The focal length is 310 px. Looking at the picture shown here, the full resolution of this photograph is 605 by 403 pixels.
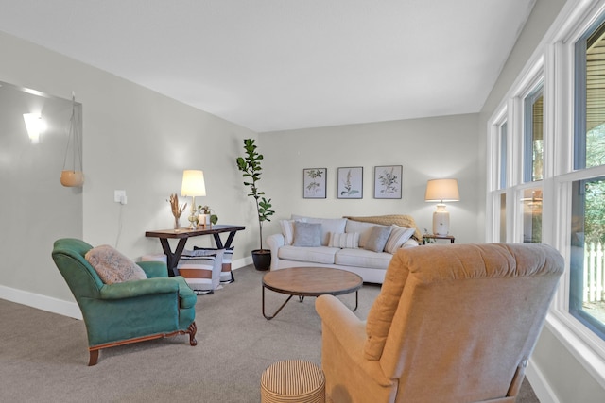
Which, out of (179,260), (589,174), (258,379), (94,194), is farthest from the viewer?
(179,260)

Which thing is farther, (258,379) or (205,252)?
(205,252)

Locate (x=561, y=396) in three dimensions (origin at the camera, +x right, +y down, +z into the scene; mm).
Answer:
(1315, 992, 1563)

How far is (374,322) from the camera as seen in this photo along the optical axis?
3.64 ft

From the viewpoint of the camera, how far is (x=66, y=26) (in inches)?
92.1

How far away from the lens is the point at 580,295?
161 centimetres

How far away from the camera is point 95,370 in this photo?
6.72 ft

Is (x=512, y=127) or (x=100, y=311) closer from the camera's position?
(x=100, y=311)

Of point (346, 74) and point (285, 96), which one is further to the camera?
point (285, 96)

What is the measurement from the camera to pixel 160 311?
2.26m

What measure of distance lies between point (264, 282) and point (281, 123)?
3156mm

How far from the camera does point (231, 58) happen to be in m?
2.85

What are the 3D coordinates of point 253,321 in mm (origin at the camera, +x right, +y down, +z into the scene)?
(-455, 1122, 2883)

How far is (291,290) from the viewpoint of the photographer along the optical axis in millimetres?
2566

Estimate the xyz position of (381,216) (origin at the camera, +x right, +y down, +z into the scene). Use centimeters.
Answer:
(124, 24, 483)

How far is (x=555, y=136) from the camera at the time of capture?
1754 millimetres

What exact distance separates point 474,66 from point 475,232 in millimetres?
2472

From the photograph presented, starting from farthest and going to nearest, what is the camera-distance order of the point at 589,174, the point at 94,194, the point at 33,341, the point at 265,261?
1. the point at 265,261
2. the point at 94,194
3. the point at 33,341
4. the point at 589,174

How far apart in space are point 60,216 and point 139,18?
208cm

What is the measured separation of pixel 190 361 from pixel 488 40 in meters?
3.36

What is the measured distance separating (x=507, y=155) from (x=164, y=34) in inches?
125

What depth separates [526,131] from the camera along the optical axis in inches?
103

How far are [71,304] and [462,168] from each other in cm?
510
